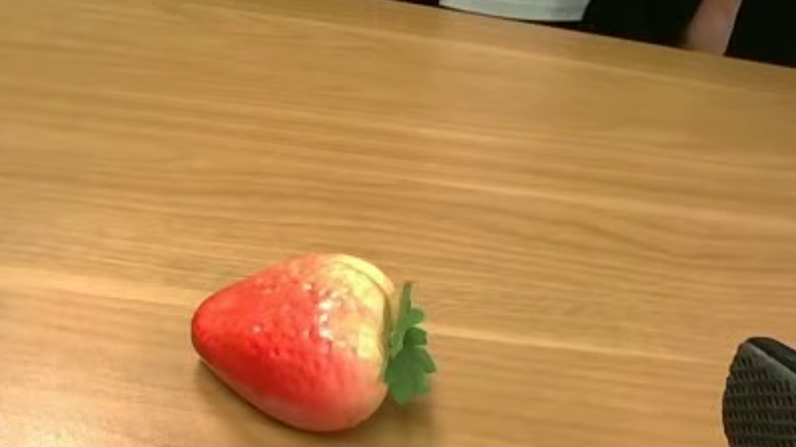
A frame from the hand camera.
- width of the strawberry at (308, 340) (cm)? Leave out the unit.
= 7.0
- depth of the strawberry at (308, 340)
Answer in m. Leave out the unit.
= 0.247
